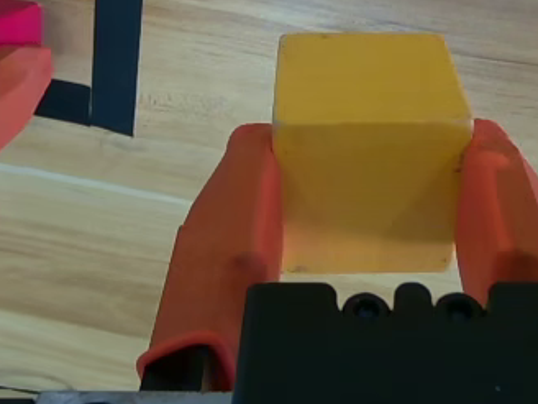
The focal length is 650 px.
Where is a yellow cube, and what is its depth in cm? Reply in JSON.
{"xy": [374, 125], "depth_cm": 12.4}
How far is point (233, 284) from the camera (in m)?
0.092
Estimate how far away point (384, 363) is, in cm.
6.9
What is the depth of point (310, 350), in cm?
7.1
